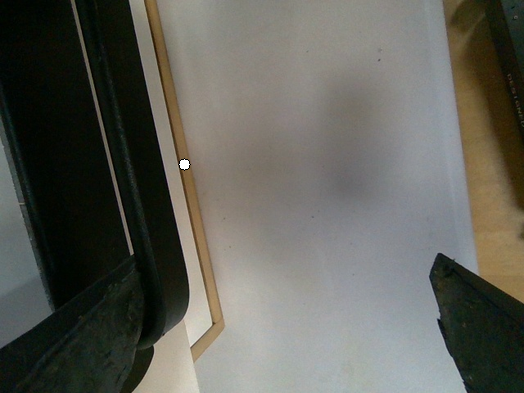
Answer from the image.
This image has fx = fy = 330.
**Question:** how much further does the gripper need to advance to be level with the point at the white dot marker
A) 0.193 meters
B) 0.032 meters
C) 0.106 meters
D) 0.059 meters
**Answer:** A

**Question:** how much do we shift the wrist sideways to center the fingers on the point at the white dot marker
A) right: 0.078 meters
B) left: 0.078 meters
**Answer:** B

